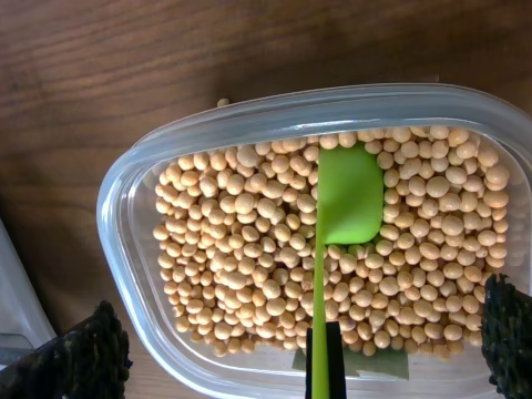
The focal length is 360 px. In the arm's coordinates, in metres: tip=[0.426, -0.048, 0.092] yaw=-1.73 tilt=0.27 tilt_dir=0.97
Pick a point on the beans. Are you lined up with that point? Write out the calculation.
Beans: pixel (238, 244)
Spot straight below the gripper: (322, 248)
Offset right in the image ≈ -0.032 m
Offset up in the image ≈ 0.000 m
Image right, in the arm's axes = (cos(yaw), sin(yaw)) = (cos(-1.73), sin(-1.73)) = (-0.159, -0.987)
Image up, in the arm's axes = (-sin(yaw), cos(yaw)) = (0.987, -0.159)
Move = offset right * image right + offset up * image up = -0.032 * (-0.159, -0.987) + 0.000 * (0.987, -0.159) = (0.005, 0.032) m
Target = tip + move = (0.426, -0.048) + (0.005, 0.032) = (0.431, -0.016) m
Length of the move = sqrt(0.005^2 + 0.032^2) = 0.032 m
Lined up (within 0.02 m)? 0.032 >= 0.02, so no
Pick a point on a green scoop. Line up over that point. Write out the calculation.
Green scoop: pixel (349, 200)
Spot straight below the gripper: (322, 248)
Offset right in the image ≈ 0.010 m
Offset up in the image ≈ 0.021 m
Image right, in the arm's axes = (cos(yaw), sin(yaw)) = (cos(-1.73), sin(-1.73)) = (-0.159, -0.987)
Image up, in the arm's axes = (-sin(yaw), cos(yaw)) = (0.987, -0.159)
Move = offset right * image right + offset up * image up = 0.010 * (-0.159, -0.987) + 0.021 * (0.987, -0.159) = (0.019, -0.013) m
Target = tip + move = (0.426, -0.048) + (0.019, -0.013) = (0.445, -0.061) m
Length of the move = sqrt(0.019^2 + (-0.013)^2) = 0.023 m
Already lined up (within 0.02 m)? 0.023 >= 0.02, so no
